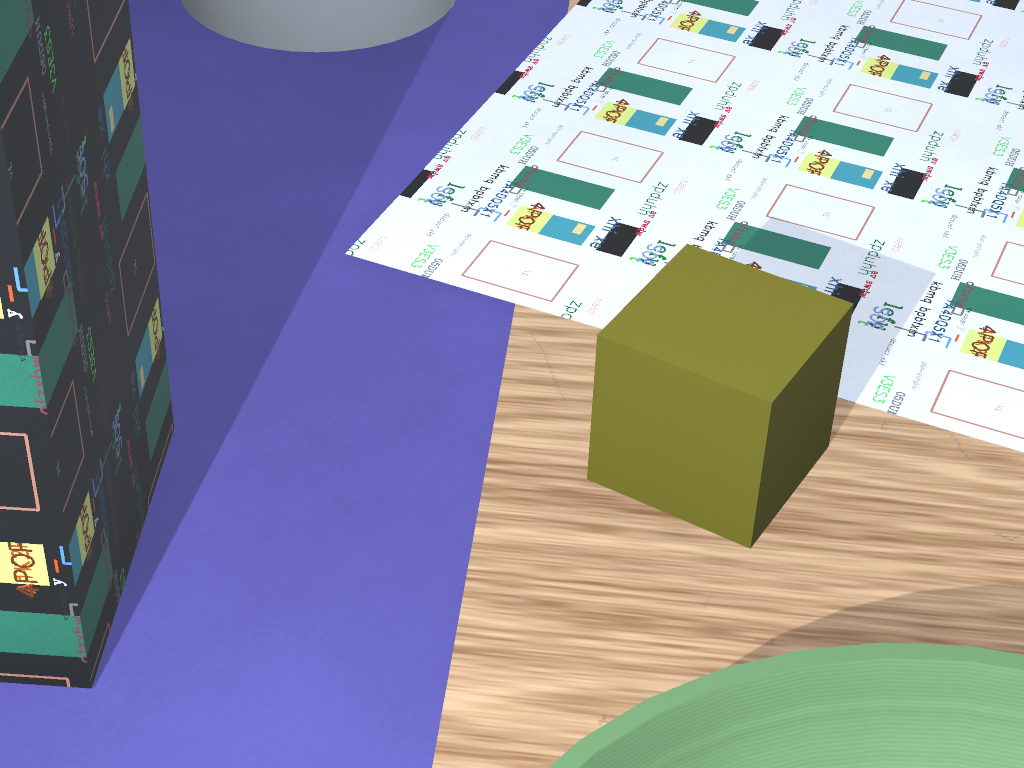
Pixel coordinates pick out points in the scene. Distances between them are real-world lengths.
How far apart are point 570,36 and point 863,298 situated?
0.412 feet

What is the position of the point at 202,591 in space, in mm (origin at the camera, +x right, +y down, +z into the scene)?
(-54, 36, 334)

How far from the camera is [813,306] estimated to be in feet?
1.131

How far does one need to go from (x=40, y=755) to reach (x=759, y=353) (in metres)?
0.138

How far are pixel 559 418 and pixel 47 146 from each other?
5.22 inches

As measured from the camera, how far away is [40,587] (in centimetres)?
30.0

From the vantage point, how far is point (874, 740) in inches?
10.79

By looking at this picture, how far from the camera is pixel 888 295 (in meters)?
0.406

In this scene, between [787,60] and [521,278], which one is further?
[787,60]

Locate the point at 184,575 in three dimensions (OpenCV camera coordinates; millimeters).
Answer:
(-58, 34, 337)

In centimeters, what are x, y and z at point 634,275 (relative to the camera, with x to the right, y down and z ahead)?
(2.6, -2.3, 40.9)

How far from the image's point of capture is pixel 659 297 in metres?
0.345

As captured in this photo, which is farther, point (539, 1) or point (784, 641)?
point (539, 1)

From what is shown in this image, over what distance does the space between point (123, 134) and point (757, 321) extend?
0.115m

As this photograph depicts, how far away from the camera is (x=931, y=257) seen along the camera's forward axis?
0.417 metres

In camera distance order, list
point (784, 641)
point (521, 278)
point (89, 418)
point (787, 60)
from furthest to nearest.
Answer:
1. point (787, 60)
2. point (521, 278)
3. point (784, 641)
4. point (89, 418)

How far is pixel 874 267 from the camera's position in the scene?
41.4 centimetres

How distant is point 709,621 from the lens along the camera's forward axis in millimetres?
330

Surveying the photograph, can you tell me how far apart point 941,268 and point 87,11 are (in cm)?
20.4

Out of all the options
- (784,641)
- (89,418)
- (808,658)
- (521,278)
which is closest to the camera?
(808,658)

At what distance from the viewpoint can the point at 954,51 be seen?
19.27 inches

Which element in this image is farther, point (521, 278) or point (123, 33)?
point (521, 278)

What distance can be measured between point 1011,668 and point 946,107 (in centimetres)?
22.7
